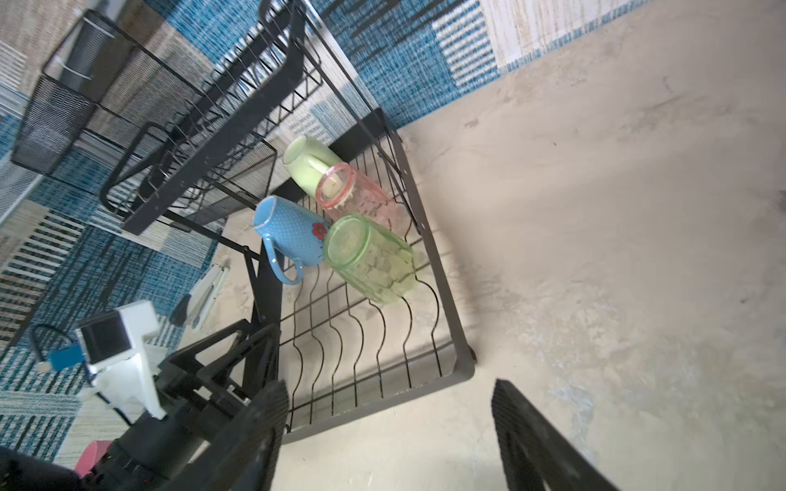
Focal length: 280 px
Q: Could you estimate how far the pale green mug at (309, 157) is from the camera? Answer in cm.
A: About 42.1cm from the camera.
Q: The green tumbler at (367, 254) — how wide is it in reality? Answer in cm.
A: I'd say 7.2cm.
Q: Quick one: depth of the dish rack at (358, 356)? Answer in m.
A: The camera is 0.353m from the dish rack at (358, 356).
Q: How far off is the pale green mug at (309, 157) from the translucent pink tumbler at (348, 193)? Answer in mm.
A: Somewhere around 119mm.
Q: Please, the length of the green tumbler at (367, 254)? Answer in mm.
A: 120mm or so.
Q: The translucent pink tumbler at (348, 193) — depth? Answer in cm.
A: 34.8cm.
